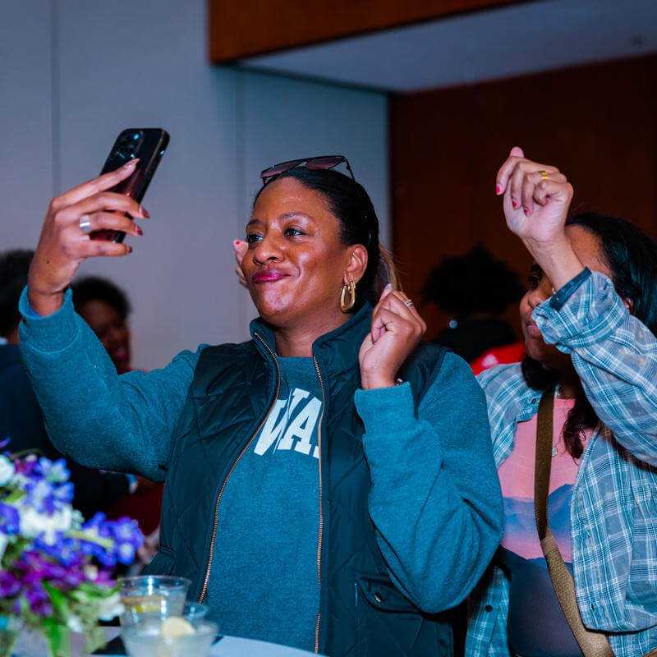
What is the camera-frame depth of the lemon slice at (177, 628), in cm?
103.6
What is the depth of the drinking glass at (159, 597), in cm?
111.8
